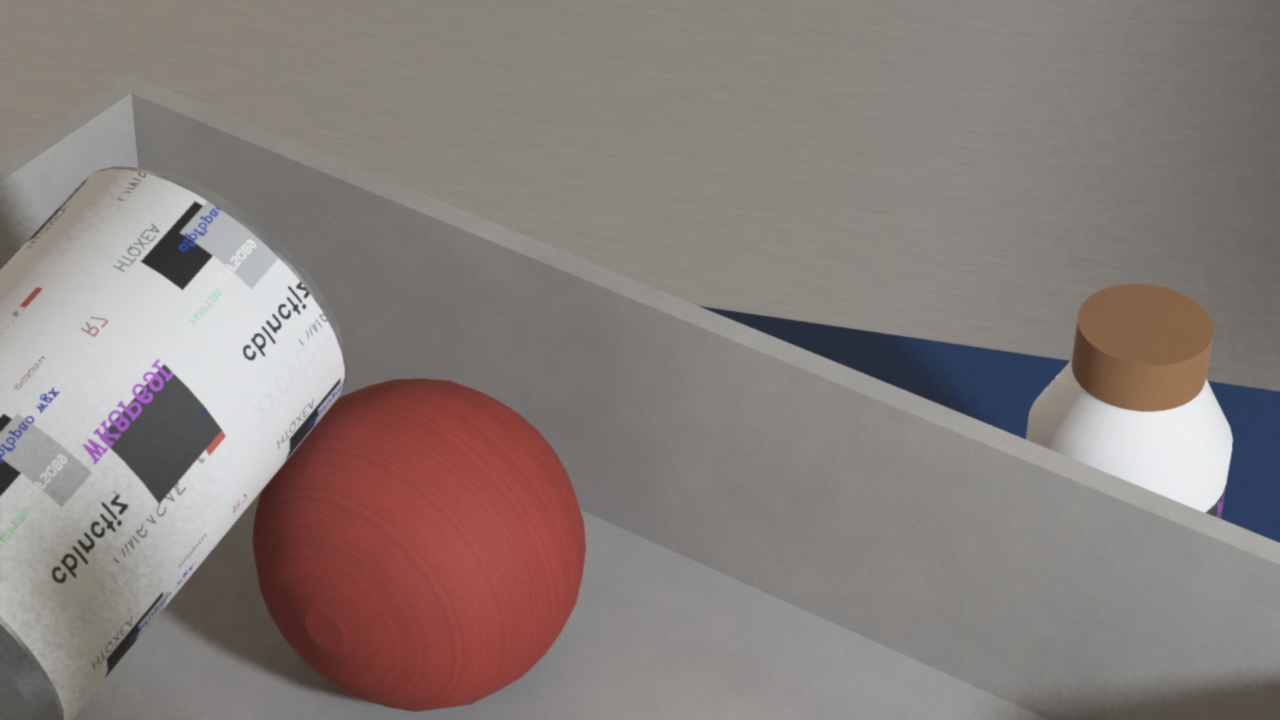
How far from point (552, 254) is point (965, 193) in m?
1.31

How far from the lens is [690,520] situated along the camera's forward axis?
77.2 centimetres

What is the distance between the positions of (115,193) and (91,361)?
0.150 feet

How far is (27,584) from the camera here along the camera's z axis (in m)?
0.63

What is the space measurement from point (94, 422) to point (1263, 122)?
157.6 cm

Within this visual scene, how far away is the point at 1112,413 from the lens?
0.70 metres

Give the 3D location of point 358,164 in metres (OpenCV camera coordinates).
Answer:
(-0.184, -0.128, 2.062)

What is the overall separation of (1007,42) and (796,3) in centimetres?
15.2

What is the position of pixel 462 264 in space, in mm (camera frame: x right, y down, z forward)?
(-43, -23, 772)

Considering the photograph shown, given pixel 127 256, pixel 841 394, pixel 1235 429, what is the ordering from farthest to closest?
pixel 1235 429 → pixel 841 394 → pixel 127 256

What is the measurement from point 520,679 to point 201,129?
167 millimetres

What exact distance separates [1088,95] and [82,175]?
141.7cm

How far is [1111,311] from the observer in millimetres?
703

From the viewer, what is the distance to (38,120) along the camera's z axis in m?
2.10

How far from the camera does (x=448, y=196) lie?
2035 mm

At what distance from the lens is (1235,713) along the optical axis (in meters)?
0.70

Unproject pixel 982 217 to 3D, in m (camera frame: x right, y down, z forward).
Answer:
(0.220, -0.091, 2.027)

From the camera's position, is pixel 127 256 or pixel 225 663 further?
pixel 225 663

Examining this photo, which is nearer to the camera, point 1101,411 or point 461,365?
point 1101,411

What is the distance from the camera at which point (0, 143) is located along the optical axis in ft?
6.80

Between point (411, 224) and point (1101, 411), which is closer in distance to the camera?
point (1101, 411)

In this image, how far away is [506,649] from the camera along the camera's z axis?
2.301ft

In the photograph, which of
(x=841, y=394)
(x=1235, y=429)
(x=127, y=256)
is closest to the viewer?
(x=127, y=256)
